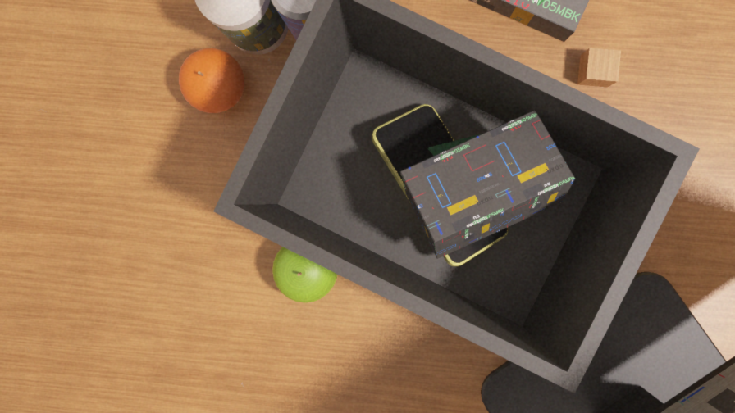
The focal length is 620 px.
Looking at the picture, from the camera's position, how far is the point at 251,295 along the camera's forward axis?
0.64 meters

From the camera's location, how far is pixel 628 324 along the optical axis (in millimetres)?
606

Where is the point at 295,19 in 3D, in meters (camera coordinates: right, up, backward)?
(-0.058, 0.152, -0.501)

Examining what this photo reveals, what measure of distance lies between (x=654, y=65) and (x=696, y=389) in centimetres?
31.0

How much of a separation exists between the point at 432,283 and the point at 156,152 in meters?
0.32

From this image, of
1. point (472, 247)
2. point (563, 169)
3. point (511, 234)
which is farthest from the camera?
point (511, 234)

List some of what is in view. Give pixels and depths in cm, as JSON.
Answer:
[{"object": "box", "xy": [487, 183], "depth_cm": 50.1}, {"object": "cube", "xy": [599, 67], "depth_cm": 58.6}]

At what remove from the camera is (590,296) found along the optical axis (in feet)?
1.57

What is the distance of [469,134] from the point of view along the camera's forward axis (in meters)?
0.62

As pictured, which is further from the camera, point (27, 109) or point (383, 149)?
point (27, 109)

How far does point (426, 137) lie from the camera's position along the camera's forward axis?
1.955ft

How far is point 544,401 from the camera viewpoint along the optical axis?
2.003 feet

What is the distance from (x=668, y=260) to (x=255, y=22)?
0.46m

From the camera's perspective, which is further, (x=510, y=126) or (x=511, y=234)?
(x=511, y=234)

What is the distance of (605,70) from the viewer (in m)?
0.59

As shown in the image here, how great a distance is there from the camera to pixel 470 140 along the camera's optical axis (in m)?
0.51

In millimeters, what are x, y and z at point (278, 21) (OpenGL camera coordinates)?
(-85, 177, -589)

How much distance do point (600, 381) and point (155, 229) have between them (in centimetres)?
47.5
